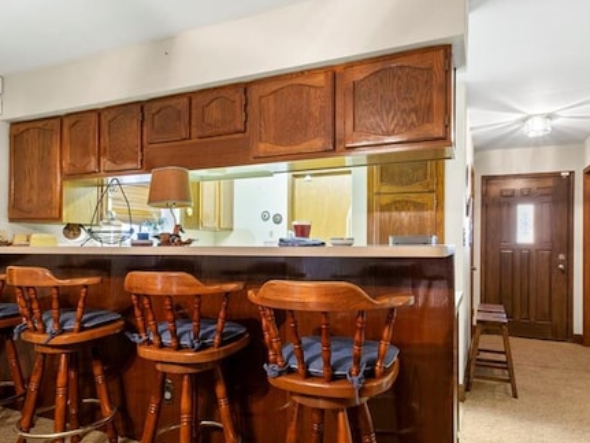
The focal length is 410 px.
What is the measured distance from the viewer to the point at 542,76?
303 centimetres

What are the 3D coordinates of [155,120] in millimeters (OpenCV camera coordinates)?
(-892, -641, 2693)

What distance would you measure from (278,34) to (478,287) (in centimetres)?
407

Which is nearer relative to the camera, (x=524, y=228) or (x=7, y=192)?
(x=7, y=192)

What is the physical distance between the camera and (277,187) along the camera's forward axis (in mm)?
3446

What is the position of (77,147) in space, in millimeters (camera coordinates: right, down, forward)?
(-1509, -506, 2914)

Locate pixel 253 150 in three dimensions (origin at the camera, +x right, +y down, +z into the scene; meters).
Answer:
(-0.23, -0.40, 2.40)

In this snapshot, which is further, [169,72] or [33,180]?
[33,180]

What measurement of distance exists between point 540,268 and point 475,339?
2.31m

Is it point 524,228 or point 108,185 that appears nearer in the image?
point 108,185

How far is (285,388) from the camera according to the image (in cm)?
127

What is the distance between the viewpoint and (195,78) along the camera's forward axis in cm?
249

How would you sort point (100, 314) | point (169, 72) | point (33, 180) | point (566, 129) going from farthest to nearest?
1. point (566, 129)
2. point (33, 180)
3. point (169, 72)
4. point (100, 314)

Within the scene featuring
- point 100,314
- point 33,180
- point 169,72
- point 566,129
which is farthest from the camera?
point 566,129

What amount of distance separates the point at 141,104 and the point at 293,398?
219 centimetres

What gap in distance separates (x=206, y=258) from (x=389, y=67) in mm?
1297

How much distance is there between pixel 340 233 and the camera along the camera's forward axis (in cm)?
341

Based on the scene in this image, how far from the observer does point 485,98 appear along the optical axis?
3469 mm

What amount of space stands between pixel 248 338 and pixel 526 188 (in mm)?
4368

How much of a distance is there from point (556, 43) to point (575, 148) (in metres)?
2.68

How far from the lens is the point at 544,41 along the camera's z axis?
254cm

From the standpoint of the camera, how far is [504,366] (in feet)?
10.1

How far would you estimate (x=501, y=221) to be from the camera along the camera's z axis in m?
4.95
